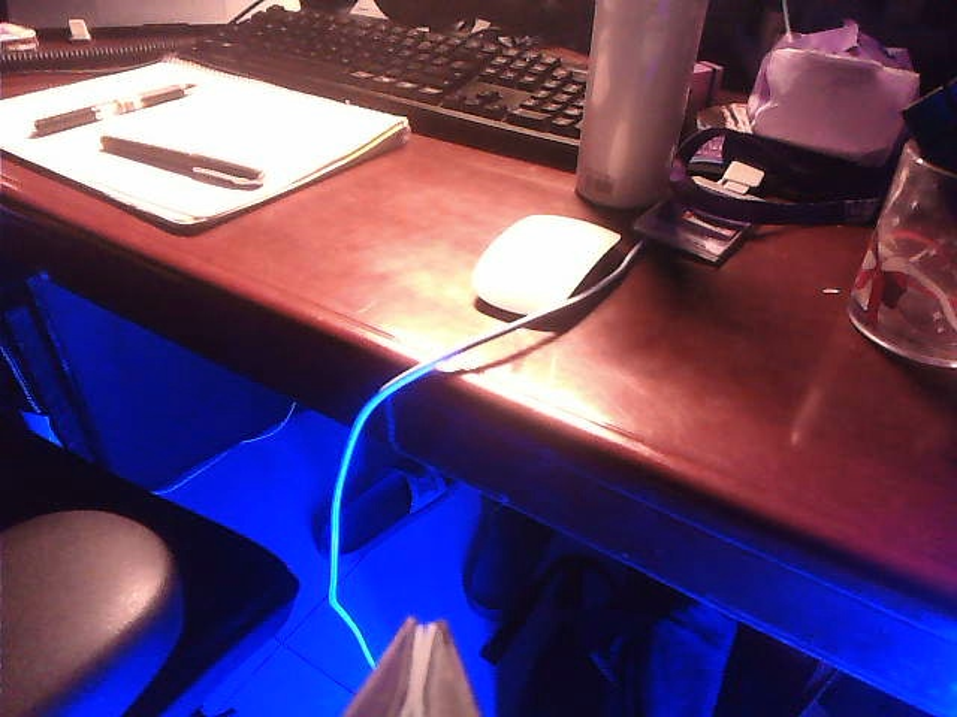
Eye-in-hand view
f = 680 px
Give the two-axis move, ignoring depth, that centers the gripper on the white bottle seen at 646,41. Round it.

The end effector points straight at the white bottle seen at 646,41 after shifting 10 centimeters right and 5 centimeters up.

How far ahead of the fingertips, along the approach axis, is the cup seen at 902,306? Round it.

Counting only the direction the gripper points, the cup seen at 902,306 is ahead of the jaw tips by 24 centimeters.

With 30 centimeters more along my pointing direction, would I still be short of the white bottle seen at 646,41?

yes

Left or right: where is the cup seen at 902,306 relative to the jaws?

The cup seen at 902,306 lies to the gripper's right.

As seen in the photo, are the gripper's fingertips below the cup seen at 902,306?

Yes.

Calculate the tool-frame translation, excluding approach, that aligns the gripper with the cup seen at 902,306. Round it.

To line the gripper up with the cup seen at 902,306 in its own frame, it should move 20 centimeters right and 6 centimeters down.

